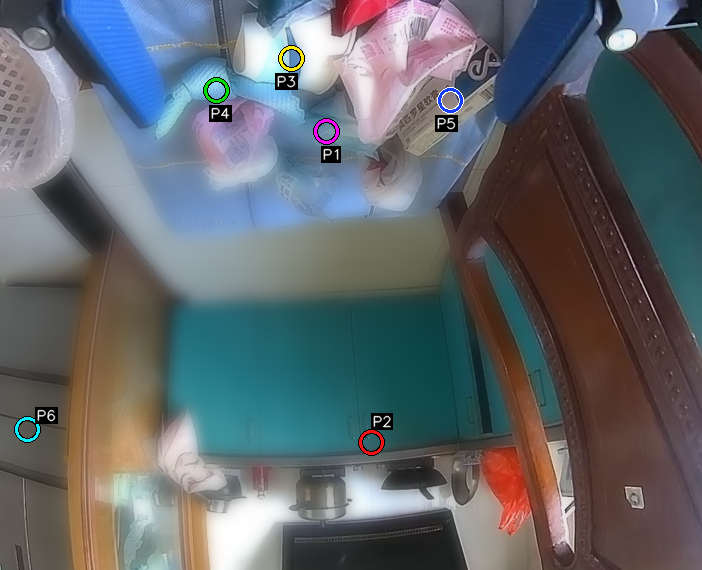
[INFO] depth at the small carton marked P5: 33.8cm
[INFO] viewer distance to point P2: 159.6cm
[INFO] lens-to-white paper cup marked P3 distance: 27.6cm
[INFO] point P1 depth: 33.8cm
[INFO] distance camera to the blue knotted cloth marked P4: 29.6cm
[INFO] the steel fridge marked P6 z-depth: 131.2cm
